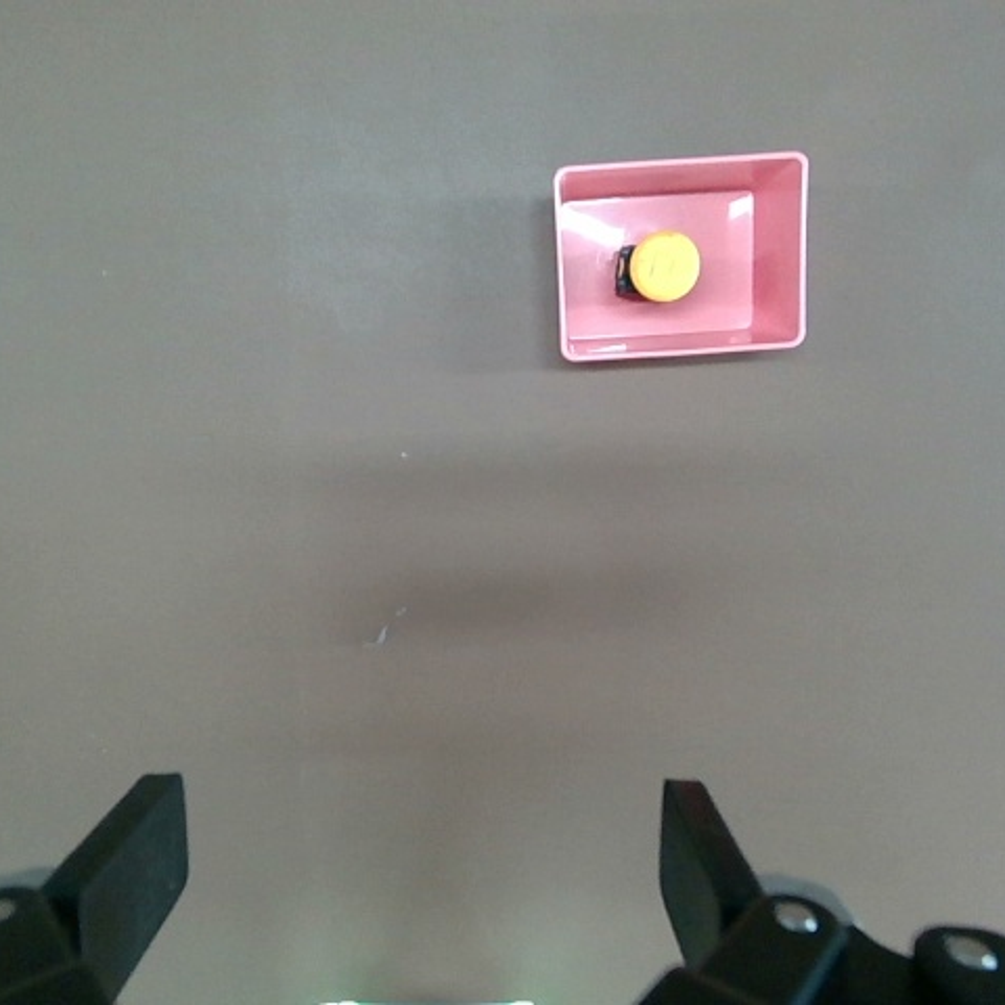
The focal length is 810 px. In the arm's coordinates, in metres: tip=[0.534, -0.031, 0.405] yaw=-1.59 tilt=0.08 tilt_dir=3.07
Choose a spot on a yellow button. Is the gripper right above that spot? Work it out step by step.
Yellow button: at (662, 266)
Going straight down, the gripper lands at: (465, 477)
Offset right in the picture ≈ 0.115 m
Offset up in the picture ≈ 0.132 m
Picture right, in the arm's axes = (cos(yaw), sin(yaw)) = (cos(-1.59), sin(-1.59)) = (-0.019, -1.000)
Picture up, in the arm's axes = (-sin(yaw), cos(yaw)) = (1.000, -0.019)
Move = offset right · picture right + offset up · picture up = 0.115 · (-0.019, -1.000) + 0.132 · (1.000, -0.019) = (0.130, -0.118) m
Target = tip + move = (0.534, -0.031) + (0.130, -0.118) = (0.664, -0.149) m
Distance to move = √(0.130² + (-0.118)²) = 0.176 m
Lined up (within 0.02 m)? 0.176 ≥ 0.02, so no
